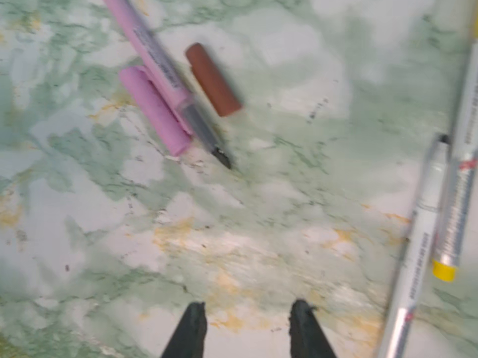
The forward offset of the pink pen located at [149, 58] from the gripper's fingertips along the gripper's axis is 12cm.
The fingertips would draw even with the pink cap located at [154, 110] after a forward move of 11cm.
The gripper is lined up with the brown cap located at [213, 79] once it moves 1cm to the left and 3cm up.
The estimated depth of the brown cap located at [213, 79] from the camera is 18cm.
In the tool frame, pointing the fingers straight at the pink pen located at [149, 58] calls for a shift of 5cm to the left and 4cm up.
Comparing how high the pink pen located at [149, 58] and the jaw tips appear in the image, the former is higher.
